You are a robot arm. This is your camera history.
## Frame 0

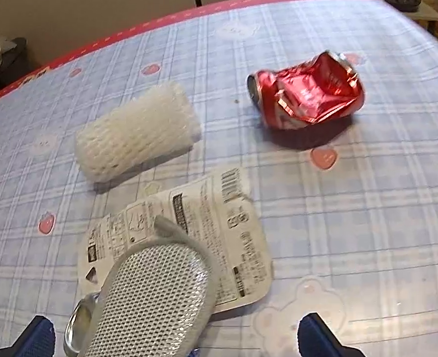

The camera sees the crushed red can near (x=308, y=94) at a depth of 25 cm.
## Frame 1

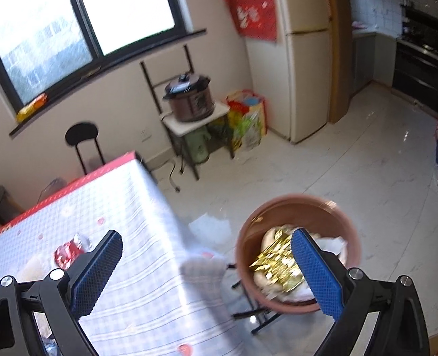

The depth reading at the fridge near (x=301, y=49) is 106 cm.
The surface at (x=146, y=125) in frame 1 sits 147 cm from the camera.
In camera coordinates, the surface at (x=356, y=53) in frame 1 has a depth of 158 cm.
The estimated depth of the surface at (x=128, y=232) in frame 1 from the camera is 42 cm.
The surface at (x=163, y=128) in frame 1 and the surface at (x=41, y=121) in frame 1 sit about 94 cm from each other.
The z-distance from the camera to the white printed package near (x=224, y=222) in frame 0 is 20 cm.
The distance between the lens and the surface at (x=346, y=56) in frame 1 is 127 cm.
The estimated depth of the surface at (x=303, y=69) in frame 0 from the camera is 27 cm.
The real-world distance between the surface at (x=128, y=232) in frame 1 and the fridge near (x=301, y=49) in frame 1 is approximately 133 cm.
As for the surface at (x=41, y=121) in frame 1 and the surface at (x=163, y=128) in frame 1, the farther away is the surface at (x=163, y=128) in frame 1.
